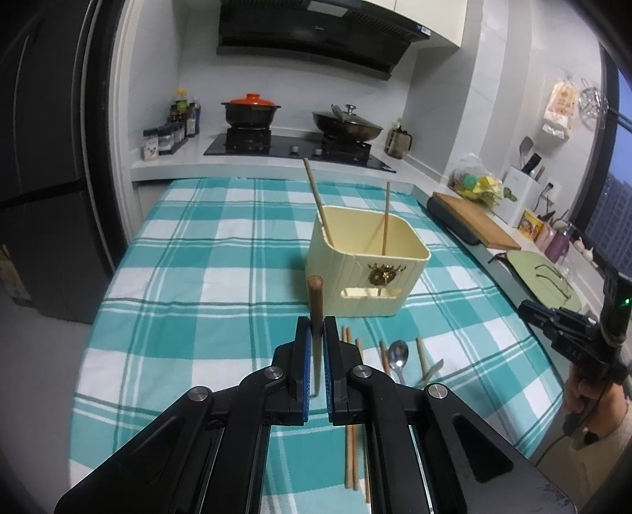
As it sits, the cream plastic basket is 121 mm tall.
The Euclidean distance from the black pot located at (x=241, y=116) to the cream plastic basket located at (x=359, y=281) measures 828 mm.
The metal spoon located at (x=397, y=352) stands 24 mm high.
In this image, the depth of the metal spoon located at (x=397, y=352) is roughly 310 mm.
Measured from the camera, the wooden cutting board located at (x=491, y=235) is 578 mm away.
